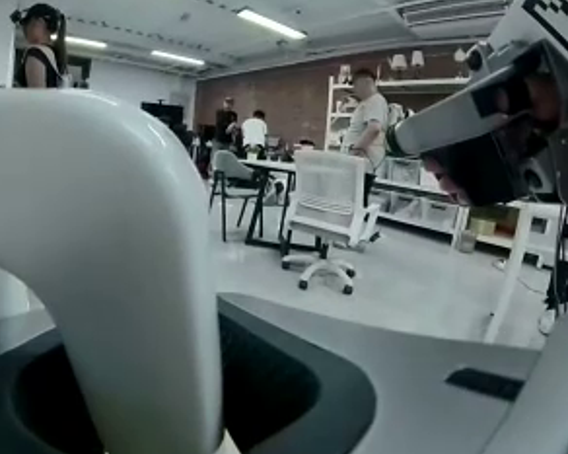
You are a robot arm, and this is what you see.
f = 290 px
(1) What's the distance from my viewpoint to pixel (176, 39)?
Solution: 434.9 cm.
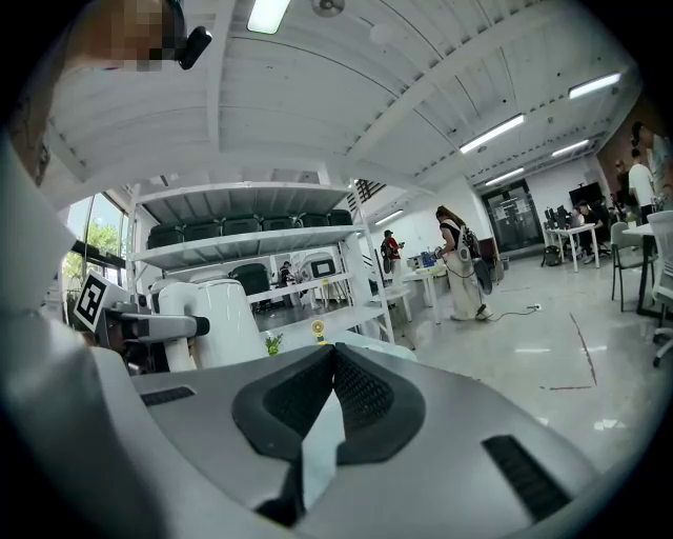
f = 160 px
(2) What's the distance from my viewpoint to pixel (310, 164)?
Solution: 209.9 cm.
